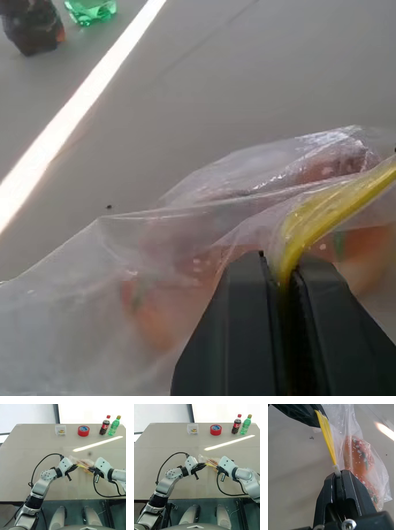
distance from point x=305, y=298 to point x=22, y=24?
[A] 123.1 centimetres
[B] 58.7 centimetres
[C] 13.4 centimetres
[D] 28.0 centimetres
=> [B] 58.7 centimetres
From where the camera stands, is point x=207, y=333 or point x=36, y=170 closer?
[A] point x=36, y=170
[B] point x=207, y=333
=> [B] point x=207, y=333
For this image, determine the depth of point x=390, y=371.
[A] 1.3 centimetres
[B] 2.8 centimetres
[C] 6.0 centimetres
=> [C] 6.0 centimetres
